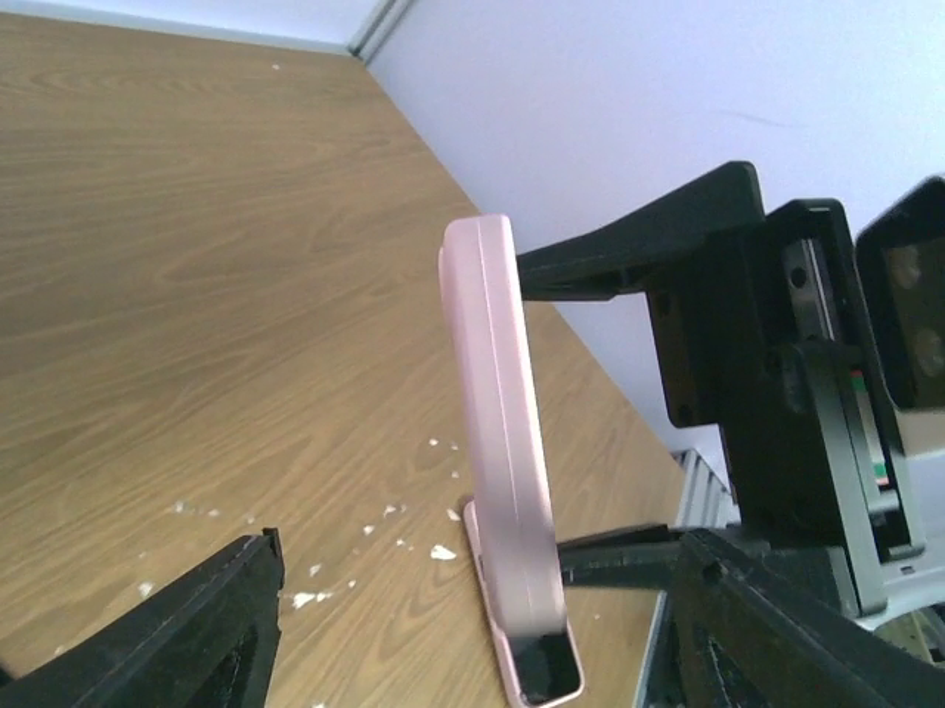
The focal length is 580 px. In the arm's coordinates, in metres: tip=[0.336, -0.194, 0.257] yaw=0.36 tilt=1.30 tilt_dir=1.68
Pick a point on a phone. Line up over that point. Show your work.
Phone: at (480, 291)
Going straight down, the gripper lands at: (474, 567)
Error right in the image ≈ -0.020 m
Error up in the image ≈ 0.032 m
Image right, in the arm's axes = (cos(yaw), sin(yaw)) = (cos(0.36), sin(0.36)) = (0.936, 0.352)
Image up, in the arm's axes = (-sin(yaw), cos(yaw)) = (-0.352, 0.936)
Move = error right * image right + error up * image up = -0.020 * (0.936, 0.352) + 0.032 * (-0.352, 0.936) = (-0.030, 0.023) m
New position = tip + move = (0.336, -0.194) + (-0.030, 0.023) = (0.306, -0.171) m
Length of the move = sqrt((-0.030)^2 + 0.023^2) = 0.038 m
Already lined up (within 0.02 m)? 0.038 >= 0.02, so no
